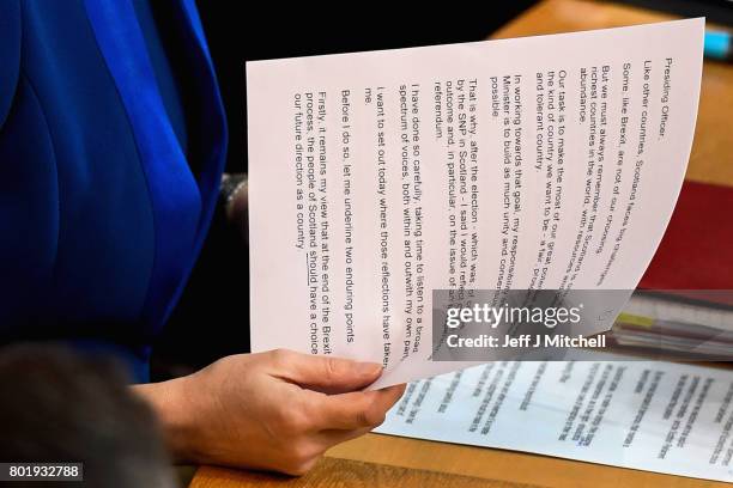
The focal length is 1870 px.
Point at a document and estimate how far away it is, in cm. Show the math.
Pixel: (459, 181)
Endpoints: (250, 249), (696, 102)
Size in pixels = √((696 − 250)² + (249 − 102)²) = 470 px
True size ≈ 29.5 cm
Depth = focal length × true size ÷ size in pixels = 1870 × 29.5 ÷ 470 = 117.4 cm
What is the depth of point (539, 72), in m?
1.173
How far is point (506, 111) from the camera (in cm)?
117.3
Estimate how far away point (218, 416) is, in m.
1.220
